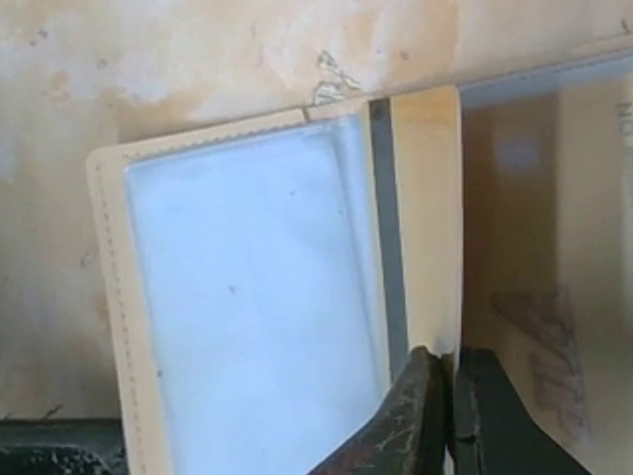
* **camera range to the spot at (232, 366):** 20.2 cm
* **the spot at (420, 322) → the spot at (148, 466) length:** 8.5 cm
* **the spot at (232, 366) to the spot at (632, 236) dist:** 9.7 cm
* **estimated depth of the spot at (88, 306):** 24.0 cm
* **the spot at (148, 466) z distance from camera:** 21.6 cm
